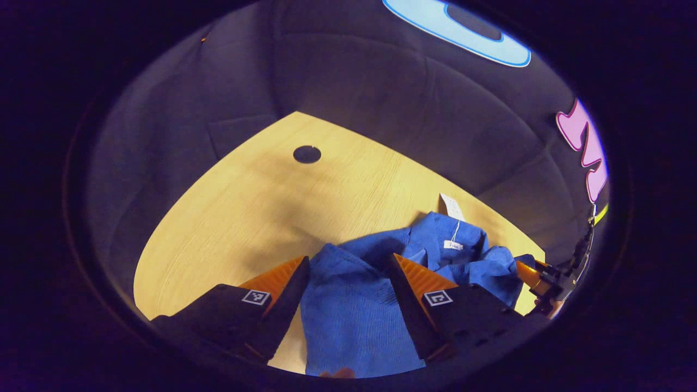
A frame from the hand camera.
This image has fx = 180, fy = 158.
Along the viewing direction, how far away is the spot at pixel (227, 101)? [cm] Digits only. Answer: 31.3
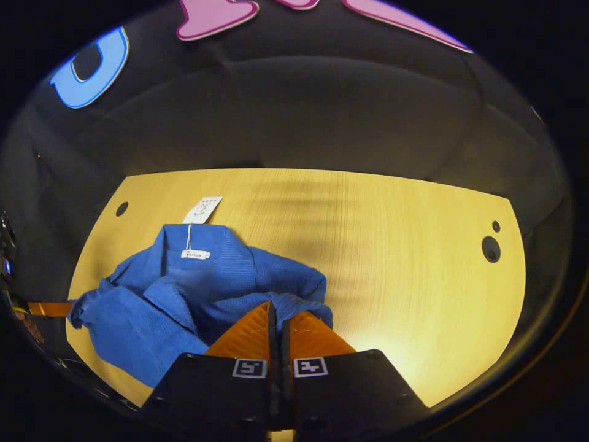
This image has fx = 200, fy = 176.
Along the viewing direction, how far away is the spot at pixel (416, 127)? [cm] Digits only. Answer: 22.1
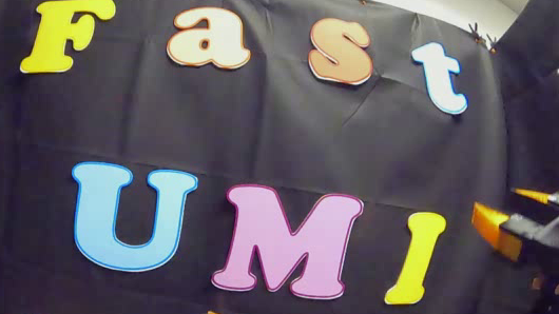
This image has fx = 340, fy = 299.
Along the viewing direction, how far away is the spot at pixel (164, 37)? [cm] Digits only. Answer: 90.5
